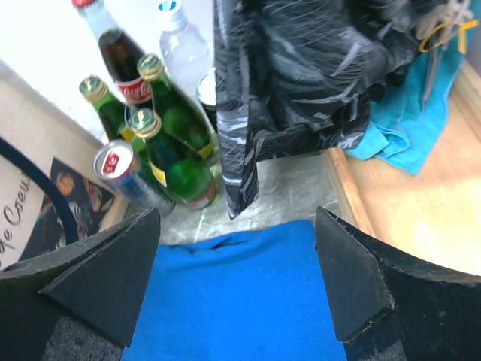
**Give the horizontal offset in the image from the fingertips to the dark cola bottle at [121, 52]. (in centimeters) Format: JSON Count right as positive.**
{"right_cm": -14.6}

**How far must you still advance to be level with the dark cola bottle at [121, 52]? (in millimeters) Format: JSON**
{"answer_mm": 259}

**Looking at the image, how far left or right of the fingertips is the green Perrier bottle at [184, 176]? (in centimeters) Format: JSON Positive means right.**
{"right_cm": -7.1}

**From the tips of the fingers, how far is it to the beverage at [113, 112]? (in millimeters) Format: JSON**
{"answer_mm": 275}

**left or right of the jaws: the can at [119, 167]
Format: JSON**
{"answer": "left"}

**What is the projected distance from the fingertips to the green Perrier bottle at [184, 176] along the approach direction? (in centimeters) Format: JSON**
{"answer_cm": 15.0}

